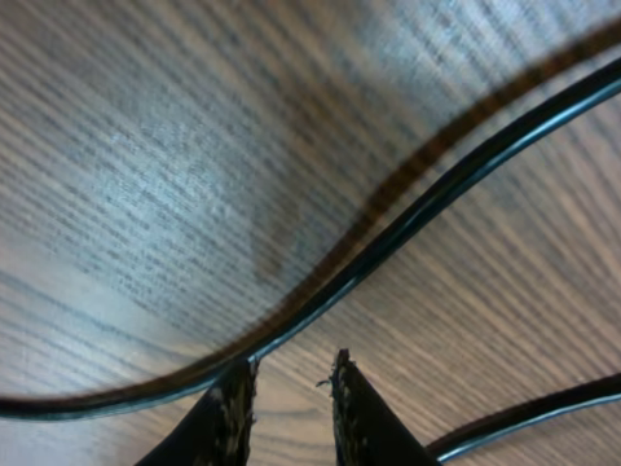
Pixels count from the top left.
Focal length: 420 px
Along the camera's viewing axis, the point at (472, 403) is 13cm out.
From the lens, the point at (184, 170) is about 9cm away.
In camera coordinates, the point at (415, 51) has a depth of 7cm.
As far as I can tell, the point at (100, 219) is 10cm from the camera.
distance from the point at (472, 403) to the point at (415, 51) is roughly 11cm
In this image, the depth of the point at (510, 249) is roughly 10cm.
